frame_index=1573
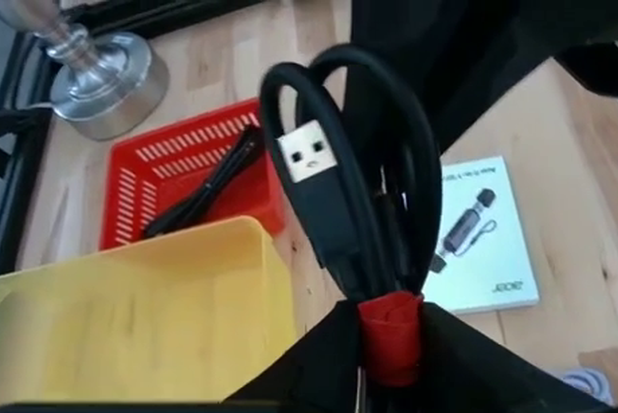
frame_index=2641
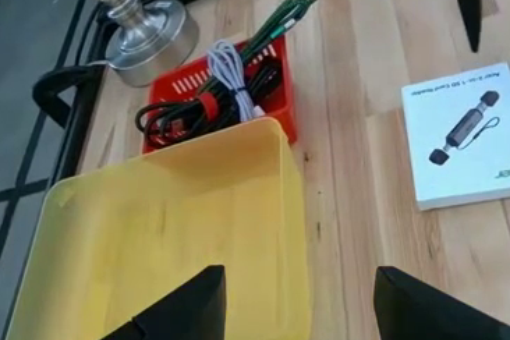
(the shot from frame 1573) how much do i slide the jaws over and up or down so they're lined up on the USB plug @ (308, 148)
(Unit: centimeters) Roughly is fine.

Left: 2 centimeters, then up: 4 centimeters

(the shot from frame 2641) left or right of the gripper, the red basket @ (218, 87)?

Left

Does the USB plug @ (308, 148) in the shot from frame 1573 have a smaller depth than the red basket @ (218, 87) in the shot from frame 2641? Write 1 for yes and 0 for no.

1

